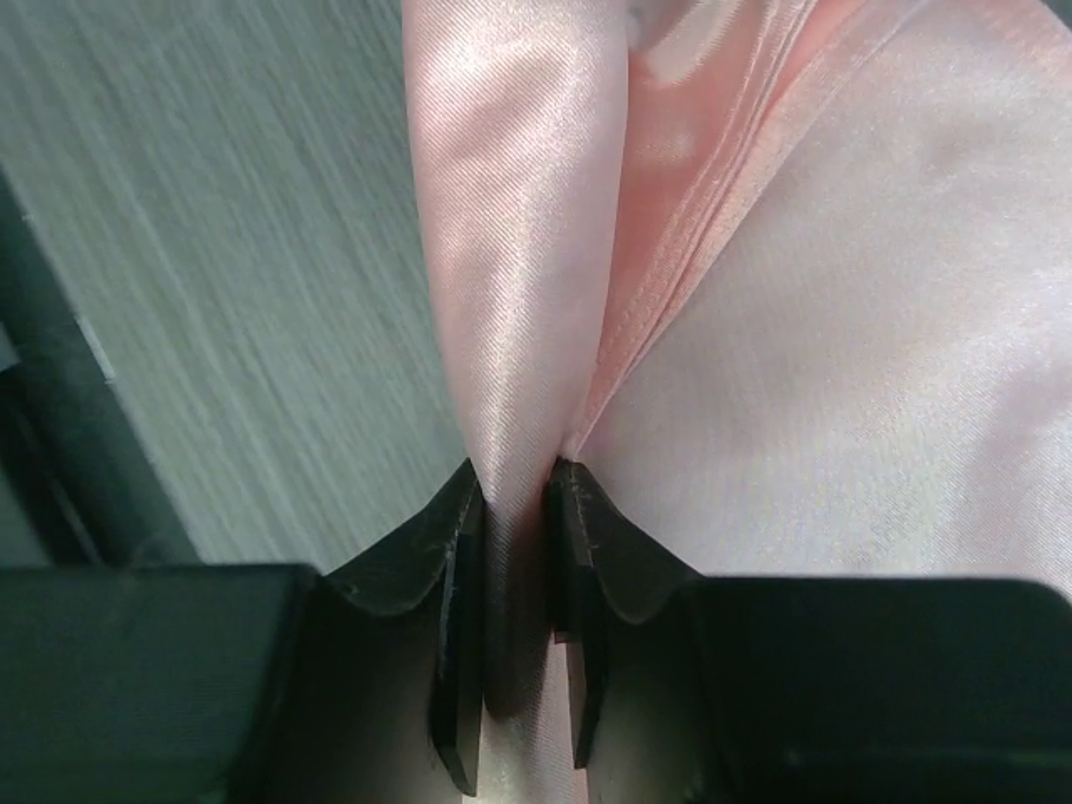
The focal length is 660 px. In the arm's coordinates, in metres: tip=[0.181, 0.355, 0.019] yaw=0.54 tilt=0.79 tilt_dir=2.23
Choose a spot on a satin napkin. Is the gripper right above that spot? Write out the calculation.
Satin napkin: at (749, 242)
Where the gripper would land: (526, 480)
Error right in the picture ≈ 0.047 m
Error up in the picture ≈ 0.053 m
Picture right, in the arm's axes = (cos(yaw), sin(yaw)) = (cos(0.54), sin(0.54)) = (0.858, 0.514)
Picture up, in the arm's axes = (-sin(yaw), cos(yaw)) = (-0.514, 0.858)
Move = error right × picture right + error up × picture up = 0.047 × (0.858, 0.514) + 0.053 × (-0.514, 0.858) = (0.013, 0.070) m
New position = tip + move = (0.181, 0.355) + (0.013, 0.070) = (0.194, 0.425) m
Length of the move = √(0.013² + 0.070²) = 0.071 m
Lined up (within 0.02 m)? 0.071 ≥ 0.02, so no
